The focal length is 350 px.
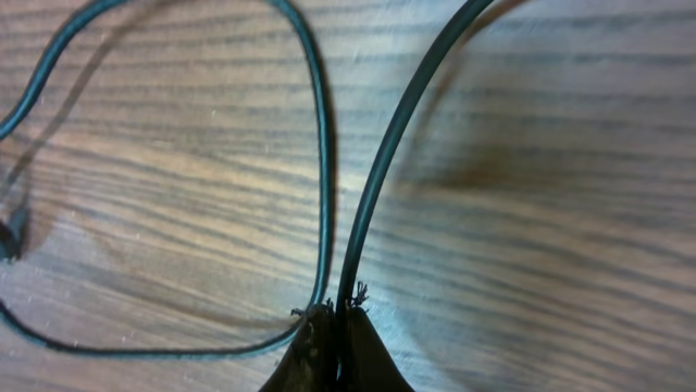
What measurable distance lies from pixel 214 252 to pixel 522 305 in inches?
5.07

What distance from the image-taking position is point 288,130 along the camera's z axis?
0.133m

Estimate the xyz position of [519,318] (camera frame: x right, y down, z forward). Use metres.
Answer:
(0.064, 0.045, 0.128)

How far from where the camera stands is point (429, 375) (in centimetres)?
14.6

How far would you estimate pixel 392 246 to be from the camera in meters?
0.134

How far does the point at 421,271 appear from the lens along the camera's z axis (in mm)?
134

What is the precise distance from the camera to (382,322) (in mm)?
145

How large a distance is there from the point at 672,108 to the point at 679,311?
6.5 cm

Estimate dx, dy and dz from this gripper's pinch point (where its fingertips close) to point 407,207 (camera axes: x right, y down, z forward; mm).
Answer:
(23, -30, 33)

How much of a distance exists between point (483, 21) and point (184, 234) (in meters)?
0.147

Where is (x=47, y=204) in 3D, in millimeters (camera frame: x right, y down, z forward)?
(-157, 5, 184)

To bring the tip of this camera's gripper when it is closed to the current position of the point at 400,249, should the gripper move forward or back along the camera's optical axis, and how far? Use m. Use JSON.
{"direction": "forward", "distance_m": 0.039}

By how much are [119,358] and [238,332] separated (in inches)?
3.68

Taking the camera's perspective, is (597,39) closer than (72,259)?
Yes

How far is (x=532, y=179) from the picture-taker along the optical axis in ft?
0.371

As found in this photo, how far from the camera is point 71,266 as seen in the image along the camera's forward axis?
194 mm

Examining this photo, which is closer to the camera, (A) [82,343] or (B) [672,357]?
(B) [672,357]

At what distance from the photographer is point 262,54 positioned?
0.417 feet

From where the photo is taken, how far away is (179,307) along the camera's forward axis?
0.178 metres

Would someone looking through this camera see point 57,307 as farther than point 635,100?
Yes

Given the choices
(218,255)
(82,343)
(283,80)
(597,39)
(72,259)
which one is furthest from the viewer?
(82,343)

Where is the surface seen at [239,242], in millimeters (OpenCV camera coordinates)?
(-46, 21, 155)

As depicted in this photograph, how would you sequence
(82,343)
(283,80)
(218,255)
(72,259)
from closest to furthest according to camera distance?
(283,80), (218,255), (72,259), (82,343)

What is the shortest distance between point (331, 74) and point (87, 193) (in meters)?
0.139

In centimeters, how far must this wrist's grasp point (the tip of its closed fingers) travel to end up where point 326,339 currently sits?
2.3

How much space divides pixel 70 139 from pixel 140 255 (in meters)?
0.064

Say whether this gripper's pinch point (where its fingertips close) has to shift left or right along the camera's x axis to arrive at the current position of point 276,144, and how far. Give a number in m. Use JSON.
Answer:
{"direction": "left", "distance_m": 0.026}
